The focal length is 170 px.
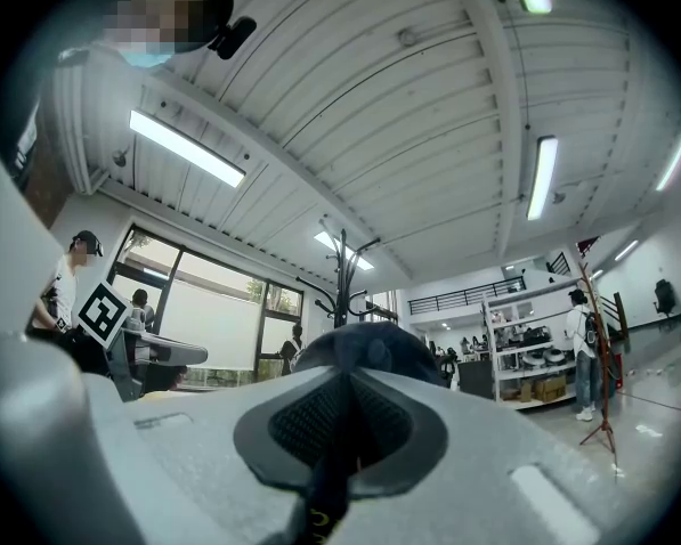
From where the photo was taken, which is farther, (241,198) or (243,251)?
(243,251)

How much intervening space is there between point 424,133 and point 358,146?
0.600m

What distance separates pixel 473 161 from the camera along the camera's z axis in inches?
51.44

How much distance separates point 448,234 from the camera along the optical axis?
7.895 ft

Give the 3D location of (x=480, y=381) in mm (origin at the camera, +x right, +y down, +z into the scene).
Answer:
(1915, 1478, 1676)

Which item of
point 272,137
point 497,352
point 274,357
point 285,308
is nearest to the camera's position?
point 272,137

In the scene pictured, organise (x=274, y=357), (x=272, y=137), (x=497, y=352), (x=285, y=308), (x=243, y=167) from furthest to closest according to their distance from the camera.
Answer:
(x=285, y=308), (x=274, y=357), (x=497, y=352), (x=243, y=167), (x=272, y=137)

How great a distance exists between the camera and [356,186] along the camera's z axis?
1.799 meters

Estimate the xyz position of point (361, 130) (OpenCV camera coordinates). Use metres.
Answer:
(0.161, -1.217, 1.244)

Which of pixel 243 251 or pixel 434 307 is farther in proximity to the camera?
pixel 434 307

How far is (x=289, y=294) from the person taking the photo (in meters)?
3.744

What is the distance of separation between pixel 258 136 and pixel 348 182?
0.986 meters

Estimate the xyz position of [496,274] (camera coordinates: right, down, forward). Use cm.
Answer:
(544.8, -1.1, 473.0)

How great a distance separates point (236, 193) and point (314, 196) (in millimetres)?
1008

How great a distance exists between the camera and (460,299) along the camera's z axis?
4780 millimetres

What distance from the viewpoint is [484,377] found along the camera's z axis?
1664 millimetres

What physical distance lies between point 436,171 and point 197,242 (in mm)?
3339

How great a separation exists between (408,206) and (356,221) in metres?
0.691

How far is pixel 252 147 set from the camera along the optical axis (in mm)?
1200

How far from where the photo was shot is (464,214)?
1996 millimetres

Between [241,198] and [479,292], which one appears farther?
[479,292]

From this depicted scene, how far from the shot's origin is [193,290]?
2305 mm

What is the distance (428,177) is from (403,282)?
8.308 ft
